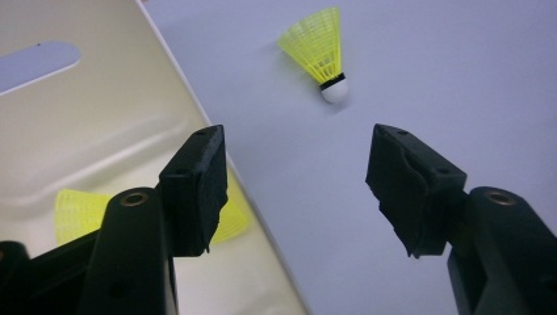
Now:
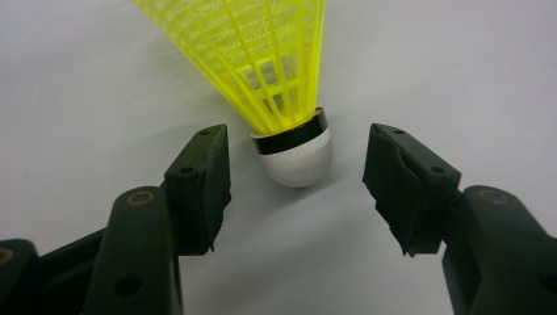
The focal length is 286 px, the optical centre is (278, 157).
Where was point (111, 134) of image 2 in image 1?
[263, 94]
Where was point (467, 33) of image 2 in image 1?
[397, 45]
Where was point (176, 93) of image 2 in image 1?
[285, 78]
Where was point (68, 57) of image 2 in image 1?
[245, 68]
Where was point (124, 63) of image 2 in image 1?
[264, 69]
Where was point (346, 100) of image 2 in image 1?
[350, 75]
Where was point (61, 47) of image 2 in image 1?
[241, 65]
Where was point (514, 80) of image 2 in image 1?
[421, 61]
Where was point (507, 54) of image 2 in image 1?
[417, 51]
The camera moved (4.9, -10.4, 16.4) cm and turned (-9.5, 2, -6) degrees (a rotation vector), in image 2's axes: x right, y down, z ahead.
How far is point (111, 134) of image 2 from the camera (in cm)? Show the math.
Same point in image 1: (263, 94)
Lens distortion: small
With the camera's turn undone = (263, 94) rotated by (9.5, -2, 6) degrees = (262, 40)
Parallax in x = 262 - 111 = 151 px
Pixels from centre = 262 - 278 = -16 px
Depth = (focal length · move right - pixels from centre · move ahead) / parallax = (286 · 4.9 - (-16) · 16.4) / 151 = (1401.4 - (-262.4)) / 151 = 1663.8 / 151 = 11.0 cm
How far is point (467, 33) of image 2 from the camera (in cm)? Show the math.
Same point in image 1: (397, 45)
Lens distortion: small
With the camera's turn undone = (397, 45) rotated by (9.5, -2, 6) degrees = (409, 2)
Parallax in x = 409 - 467 = -58 px
Pixels from centre = 409 - 278 = 131 px
Depth = (focal length · move right - pixels from centre · move ahead) / parallax = (286 · 4.9 - 131 · 16.4) / (-58) = (1401.4 - 2148.4) / (-58) = -747 / (-58) = 12.9 cm
